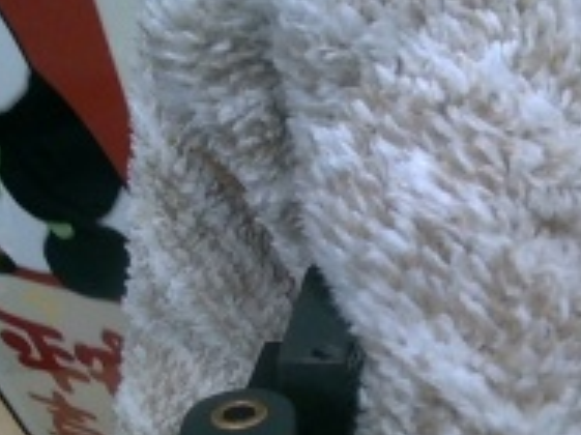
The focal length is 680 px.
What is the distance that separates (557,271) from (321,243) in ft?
0.096

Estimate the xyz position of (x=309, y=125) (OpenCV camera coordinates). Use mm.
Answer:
(3, -12, 89)

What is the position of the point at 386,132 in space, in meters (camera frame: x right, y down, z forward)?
(0.012, -0.010, 0.081)

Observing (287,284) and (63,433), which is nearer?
(287,284)

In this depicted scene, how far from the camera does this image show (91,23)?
0.194 m

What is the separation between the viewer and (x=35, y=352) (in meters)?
0.328

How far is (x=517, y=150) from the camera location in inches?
2.97

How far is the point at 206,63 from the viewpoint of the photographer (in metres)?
0.097

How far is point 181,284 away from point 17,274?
0.189m

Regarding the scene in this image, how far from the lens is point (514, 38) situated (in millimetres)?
78

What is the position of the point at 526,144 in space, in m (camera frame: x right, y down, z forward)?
(0.027, -0.009, 0.075)

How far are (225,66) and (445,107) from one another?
0.110 feet

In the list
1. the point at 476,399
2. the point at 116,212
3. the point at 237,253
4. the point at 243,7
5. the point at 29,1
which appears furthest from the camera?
the point at 116,212

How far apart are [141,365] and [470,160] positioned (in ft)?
0.299

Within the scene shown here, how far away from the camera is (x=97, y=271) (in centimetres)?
26.4

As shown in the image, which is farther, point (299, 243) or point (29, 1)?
point (29, 1)

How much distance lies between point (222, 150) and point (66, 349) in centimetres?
23.4

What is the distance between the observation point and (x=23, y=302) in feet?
0.996

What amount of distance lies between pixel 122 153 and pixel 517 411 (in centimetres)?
17.1

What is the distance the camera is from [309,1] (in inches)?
3.38

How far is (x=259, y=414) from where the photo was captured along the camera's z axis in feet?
0.243

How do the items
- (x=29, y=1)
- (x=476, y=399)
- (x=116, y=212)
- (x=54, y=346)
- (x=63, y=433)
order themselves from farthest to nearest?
(x=63, y=433)
(x=54, y=346)
(x=116, y=212)
(x=29, y=1)
(x=476, y=399)

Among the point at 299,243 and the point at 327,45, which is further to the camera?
the point at 299,243
